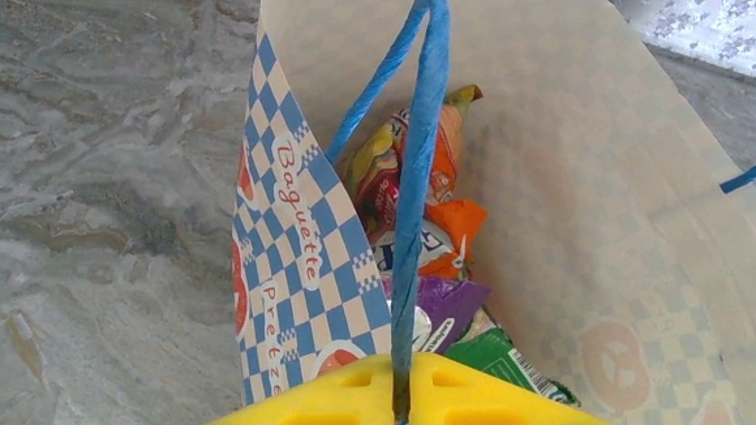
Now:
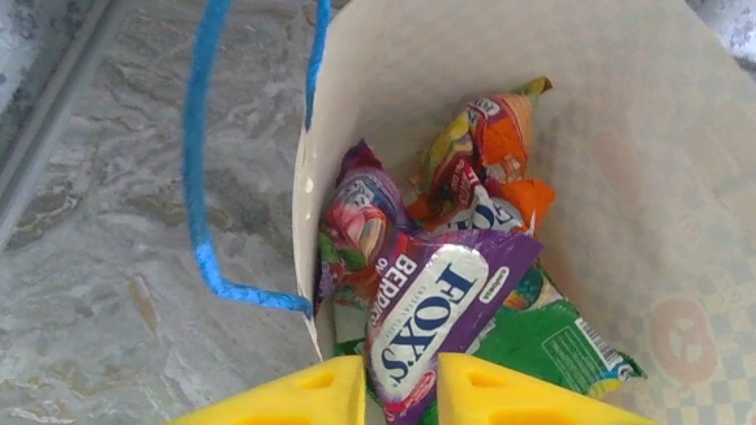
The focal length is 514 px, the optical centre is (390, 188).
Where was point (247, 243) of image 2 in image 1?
[150, 266]
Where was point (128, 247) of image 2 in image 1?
[4, 279]
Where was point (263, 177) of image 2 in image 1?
[169, 189]
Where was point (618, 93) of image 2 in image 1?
[552, 107]
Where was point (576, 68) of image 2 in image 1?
[508, 77]
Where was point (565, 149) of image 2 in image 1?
[496, 160]
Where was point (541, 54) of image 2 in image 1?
[470, 62]
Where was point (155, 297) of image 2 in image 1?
[40, 337]
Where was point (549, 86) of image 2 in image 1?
[479, 95]
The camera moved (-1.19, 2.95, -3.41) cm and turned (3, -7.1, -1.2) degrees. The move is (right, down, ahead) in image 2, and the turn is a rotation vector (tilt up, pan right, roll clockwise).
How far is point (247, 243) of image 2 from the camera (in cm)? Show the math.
Same point in image 1: (150, 266)
Lens distortion: small
With the camera's turn undone = (150, 266) rotated by (-3, 7.1, 1.2) degrees = (220, 285)
Disparity in y = 285 - 243 = 42 px
Pixels from centre = 285 - 188 = 97 px
Depth = (focal length × move down - pixels from centre × move ahead) / disparity = (514 × 2.95 - 97 × (-3.41)) / 42 = (1516.3 - (-330.77)) / 42 = 1847.07 / 42 = 44.0 cm
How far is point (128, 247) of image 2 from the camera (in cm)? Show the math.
Same point in image 1: (4, 279)
Lens distortion: small
With the camera's turn undone = (4, 279) rotated by (-3, 7.1, 1.2) degrees = (91, 292)
Disparity in y = 292 - 247 = 45 px
Pixels from centre = 292 - 188 = 104 px
Depth = (focal length × move down - pixels from centre × move ahead) / disparity = (514 × 2.95 - 104 × (-3.41)) / 45 = (1516.3 - (-354.64)) / 45 = 1870.94 / 45 = 41.6 cm
